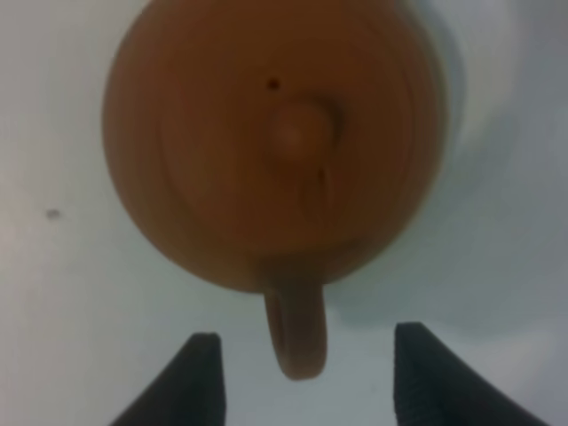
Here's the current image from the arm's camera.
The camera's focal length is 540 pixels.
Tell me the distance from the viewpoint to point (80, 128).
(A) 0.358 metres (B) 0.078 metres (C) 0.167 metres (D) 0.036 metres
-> (C) 0.167 metres
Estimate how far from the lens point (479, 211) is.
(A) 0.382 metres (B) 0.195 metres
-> (B) 0.195 metres
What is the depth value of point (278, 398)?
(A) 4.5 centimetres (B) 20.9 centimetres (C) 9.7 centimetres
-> (B) 20.9 centimetres
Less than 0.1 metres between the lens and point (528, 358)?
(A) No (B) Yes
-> (A) No
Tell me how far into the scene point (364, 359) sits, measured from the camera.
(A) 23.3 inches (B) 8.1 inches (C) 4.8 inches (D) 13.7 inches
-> (B) 8.1 inches
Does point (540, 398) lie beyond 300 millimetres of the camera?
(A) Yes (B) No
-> (B) No
